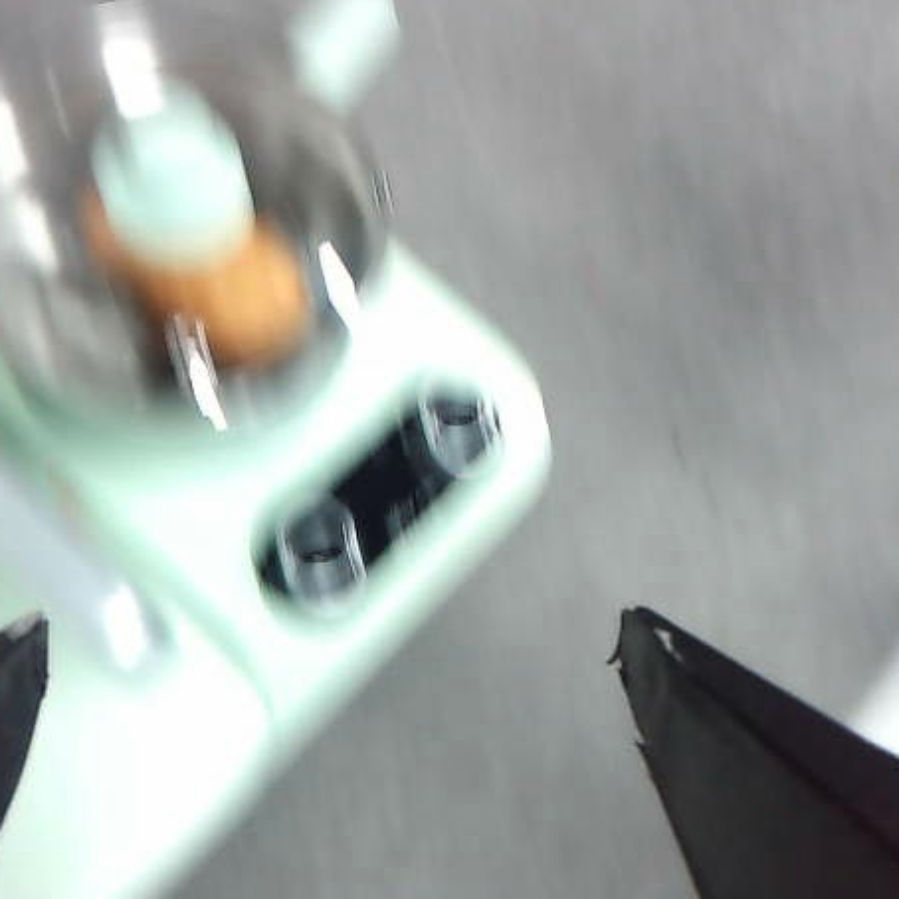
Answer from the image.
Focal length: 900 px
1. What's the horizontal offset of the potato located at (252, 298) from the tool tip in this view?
0.031 m left
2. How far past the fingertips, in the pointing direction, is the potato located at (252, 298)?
0.215 m
